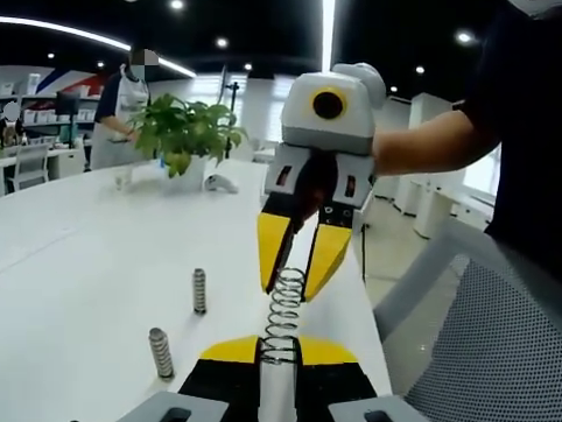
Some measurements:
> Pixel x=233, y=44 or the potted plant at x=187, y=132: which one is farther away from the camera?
Of pixel x=233, y=44 and the potted plant at x=187, y=132, the more remote from the camera is pixel x=233, y=44.
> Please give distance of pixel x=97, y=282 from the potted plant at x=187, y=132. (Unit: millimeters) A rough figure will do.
The vector from pixel x=97, y=282 to the potted plant at x=187, y=132 has a length of 556 mm.
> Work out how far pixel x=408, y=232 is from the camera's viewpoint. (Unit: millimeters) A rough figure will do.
The z-distance from the camera to pixel x=408, y=232 is 3603 mm.
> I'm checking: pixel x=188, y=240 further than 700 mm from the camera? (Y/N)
N
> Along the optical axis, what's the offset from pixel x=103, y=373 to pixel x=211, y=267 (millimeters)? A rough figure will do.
The depth of pixel x=211, y=267 exceeds that of pixel x=103, y=373 by 221 mm.
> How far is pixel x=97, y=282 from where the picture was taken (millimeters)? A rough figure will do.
Judging by eye, pixel x=97, y=282 is 261 mm from the camera.
